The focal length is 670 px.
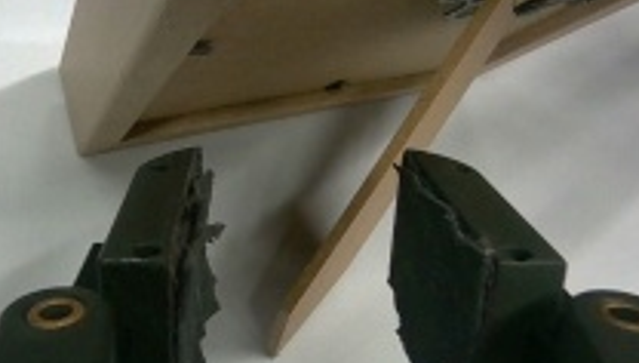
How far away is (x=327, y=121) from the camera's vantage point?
190 millimetres

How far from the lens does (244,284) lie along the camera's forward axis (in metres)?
0.155

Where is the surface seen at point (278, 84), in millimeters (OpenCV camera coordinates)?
(-10, -23, 158)

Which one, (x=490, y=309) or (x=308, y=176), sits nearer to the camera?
(x=490, y=309)

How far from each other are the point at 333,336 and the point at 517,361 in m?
0.085

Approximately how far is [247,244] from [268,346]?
0.084 ft

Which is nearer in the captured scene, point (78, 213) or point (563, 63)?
point (78, 213)

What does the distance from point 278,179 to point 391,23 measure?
63 millimetres

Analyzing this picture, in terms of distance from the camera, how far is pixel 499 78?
22.2cm

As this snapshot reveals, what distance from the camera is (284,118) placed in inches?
7.26

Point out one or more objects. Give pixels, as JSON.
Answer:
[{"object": "thin prop leg", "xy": [388, 176]}]

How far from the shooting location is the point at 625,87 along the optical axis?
241 millimetres

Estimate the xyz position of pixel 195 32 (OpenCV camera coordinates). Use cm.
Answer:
(-1.6, -1.8, 8.1)

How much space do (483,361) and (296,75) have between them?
0.094 m

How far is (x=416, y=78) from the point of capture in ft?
0.639

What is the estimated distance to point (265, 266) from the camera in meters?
0.159

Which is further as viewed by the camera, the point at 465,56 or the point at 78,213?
the point at 78,213

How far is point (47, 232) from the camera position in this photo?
147 millimetres
